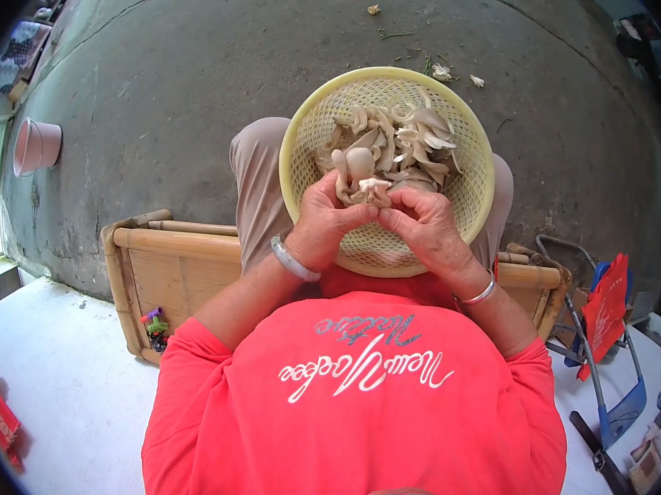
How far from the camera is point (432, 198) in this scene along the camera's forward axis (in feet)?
0.830

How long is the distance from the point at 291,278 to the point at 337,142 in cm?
22.7

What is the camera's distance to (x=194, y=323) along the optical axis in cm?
26.5

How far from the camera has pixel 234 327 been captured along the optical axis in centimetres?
26.8

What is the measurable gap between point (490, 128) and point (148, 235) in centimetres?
109.9

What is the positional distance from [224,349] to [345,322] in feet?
0.508

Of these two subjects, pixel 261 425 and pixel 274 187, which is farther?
pixel 274 187

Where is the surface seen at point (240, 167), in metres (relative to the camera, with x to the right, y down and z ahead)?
(-0.132, -0.116, 0.343)

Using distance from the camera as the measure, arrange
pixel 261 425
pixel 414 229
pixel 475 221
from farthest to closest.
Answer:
pixel 475 221 → pixel 414 229 → pixel 261 425

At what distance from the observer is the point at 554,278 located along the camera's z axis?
50.6 centimetres

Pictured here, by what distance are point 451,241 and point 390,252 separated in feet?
0.446

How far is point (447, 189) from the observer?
1.256 feet

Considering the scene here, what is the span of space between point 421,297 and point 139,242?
0.632 metres

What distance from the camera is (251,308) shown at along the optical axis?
273 millimetres

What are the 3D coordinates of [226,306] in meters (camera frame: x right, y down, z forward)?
(-0.119, 0.067, 0.269)

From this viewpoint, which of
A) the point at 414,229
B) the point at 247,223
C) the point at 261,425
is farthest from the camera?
the point at 247,223

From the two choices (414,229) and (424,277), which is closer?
(414,229)

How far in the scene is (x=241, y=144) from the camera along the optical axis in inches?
13.28

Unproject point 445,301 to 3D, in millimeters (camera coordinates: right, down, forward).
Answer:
(161, 75, 328)

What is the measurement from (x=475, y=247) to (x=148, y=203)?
1.051 m

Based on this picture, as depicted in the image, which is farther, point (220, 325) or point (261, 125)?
point (261, 125)

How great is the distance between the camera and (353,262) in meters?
0.336

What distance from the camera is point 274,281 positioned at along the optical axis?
0.906 feet
